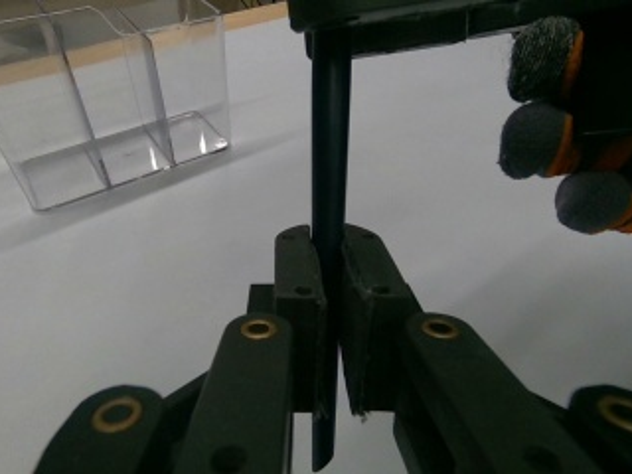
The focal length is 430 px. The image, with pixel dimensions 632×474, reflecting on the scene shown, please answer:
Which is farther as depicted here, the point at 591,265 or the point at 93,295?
the point at 591,265

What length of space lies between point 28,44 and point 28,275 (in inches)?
4.25

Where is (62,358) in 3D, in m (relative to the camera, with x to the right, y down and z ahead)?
(-0.108, 0.052, 0.172)

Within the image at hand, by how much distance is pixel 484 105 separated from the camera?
348mm

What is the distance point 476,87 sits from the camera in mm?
368

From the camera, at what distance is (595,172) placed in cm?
14.1

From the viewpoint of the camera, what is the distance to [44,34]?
6.99 inches

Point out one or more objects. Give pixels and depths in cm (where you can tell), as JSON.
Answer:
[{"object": "clear organizer", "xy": [107, 97]}, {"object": "dark brush", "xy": [330, 149], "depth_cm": 8.3}]

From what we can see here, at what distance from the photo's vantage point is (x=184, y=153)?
0.865 ft

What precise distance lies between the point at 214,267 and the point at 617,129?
6.62 inches

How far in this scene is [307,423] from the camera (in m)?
0.164

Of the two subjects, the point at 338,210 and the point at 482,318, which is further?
the point at 482,318

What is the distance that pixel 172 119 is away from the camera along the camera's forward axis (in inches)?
9.56

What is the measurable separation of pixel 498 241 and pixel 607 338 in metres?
0.066

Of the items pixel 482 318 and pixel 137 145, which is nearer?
pixel 482 318

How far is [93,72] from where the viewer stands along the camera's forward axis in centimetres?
19.9

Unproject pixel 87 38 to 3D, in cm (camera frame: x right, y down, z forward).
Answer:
(-10.6, -9.2, 18.9)

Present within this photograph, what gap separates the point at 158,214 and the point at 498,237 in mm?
190
